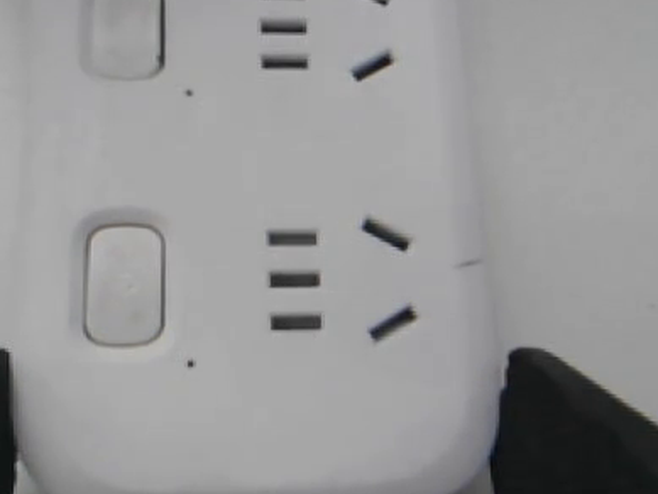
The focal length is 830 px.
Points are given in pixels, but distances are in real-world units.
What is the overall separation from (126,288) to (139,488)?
28 mm

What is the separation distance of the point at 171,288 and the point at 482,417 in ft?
0.160

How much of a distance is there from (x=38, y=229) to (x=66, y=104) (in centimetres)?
2.1

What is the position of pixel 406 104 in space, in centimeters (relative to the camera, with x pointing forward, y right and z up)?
(13.7, 1.3, 2.3)

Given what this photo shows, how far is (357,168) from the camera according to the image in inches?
5.18

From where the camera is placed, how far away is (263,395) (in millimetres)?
119

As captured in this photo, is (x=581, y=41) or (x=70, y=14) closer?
(x=70, y=14)

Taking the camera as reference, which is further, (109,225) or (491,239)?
(491,239)

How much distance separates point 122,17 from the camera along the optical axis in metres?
0.134

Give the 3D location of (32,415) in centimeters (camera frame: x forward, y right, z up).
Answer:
(11.5, -4.1, -2.4)

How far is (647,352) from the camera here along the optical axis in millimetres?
164

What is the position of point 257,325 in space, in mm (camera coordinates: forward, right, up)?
(122, -10, -12)

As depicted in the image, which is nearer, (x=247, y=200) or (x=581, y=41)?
(x=247, y=200)

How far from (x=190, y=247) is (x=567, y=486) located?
0.060 m

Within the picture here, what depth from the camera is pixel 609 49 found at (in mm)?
182

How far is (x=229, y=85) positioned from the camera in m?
0.133

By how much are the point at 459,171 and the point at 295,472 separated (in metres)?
0.053

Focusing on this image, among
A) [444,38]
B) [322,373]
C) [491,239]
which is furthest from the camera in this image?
[491,239]

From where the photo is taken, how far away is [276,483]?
4.56 inches

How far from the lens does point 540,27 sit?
180mm

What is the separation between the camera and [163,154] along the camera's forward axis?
12.7 centimetres

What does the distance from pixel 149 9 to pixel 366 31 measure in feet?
0.119

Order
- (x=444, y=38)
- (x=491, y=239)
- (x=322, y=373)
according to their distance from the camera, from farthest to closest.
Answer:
(x=491, y=239)
(x=444, y=38)
(x=322, y=373)
